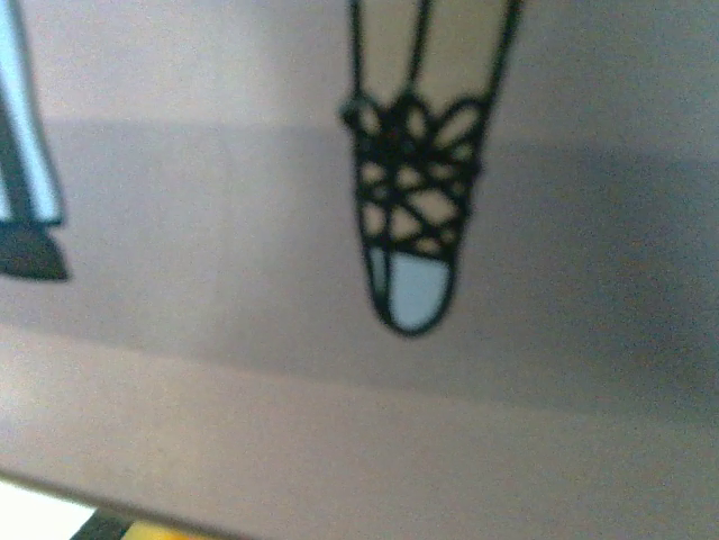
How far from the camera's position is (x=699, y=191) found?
0.290ft

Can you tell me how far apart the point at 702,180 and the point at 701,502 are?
0.259 feet

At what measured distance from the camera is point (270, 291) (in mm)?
116

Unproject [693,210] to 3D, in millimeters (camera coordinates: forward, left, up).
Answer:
(90, -69, 12)

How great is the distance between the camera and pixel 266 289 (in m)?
0.116

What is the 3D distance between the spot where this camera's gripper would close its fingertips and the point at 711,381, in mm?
80

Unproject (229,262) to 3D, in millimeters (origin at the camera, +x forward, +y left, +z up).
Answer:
(115, 33, 2)

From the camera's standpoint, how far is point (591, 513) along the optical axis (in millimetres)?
109

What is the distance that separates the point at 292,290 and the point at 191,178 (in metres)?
0.037

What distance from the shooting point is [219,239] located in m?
0.113

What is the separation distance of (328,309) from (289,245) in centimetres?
1.9

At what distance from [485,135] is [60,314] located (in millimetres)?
136

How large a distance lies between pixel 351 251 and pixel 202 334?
0.173 ft

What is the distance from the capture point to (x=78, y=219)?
0.122 meters

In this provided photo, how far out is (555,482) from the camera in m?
0.109

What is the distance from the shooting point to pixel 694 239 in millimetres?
91

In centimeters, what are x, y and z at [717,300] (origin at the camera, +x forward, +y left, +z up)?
(9.4, -7.7, -0.7)

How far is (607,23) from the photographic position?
82 mm

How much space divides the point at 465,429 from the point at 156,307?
0.300ft
